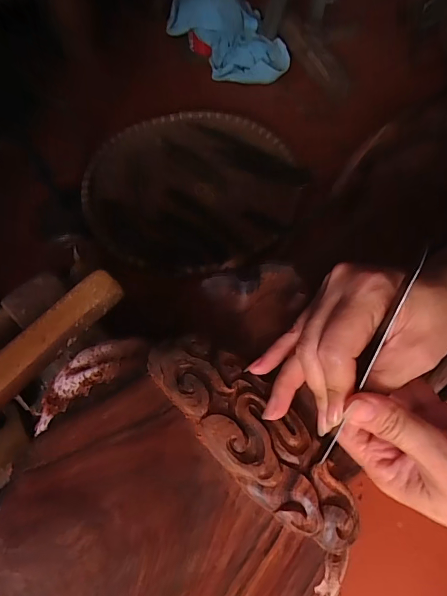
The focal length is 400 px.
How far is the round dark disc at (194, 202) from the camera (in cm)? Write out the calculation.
Edges: (81, 186), (306, 186)
Real span ≈ 36.4 cm
Span in the image = 306 - 81 = 225 px
Distance = focal length * real span / span in the image = 400 * 36.4 / 225 = 64.7 cm
